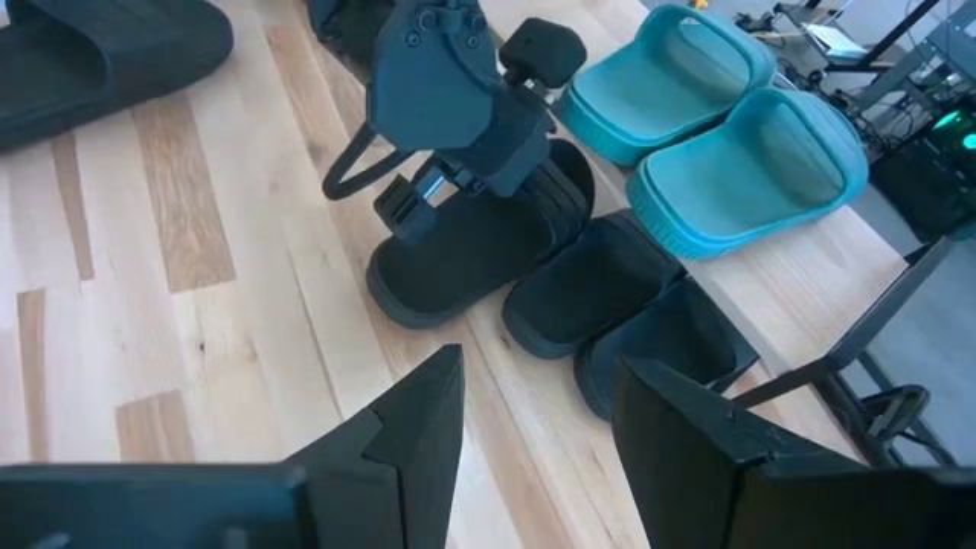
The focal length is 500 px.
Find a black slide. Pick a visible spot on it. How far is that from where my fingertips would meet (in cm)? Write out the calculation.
Where the fingertips would meet: pixel (539, 361), depth ≈ 10.9 cm
Black slide: pixel (607, 275), depth ≈ 45.8 cm
Forward = object depth - fingertip depth = 45.8 - 10.9 = 34.9 cm
Right of the fingertips ≈ 9.7 cm
Down from the fingertips ≈ -2.0 cm
Straight-line distance = √(forward² + right² + down²) = √(34.9² + 9.7² + (-2.0)²) = 36.3 cm
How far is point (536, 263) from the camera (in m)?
0.44
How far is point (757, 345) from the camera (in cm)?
32.1
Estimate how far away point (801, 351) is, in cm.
32.2
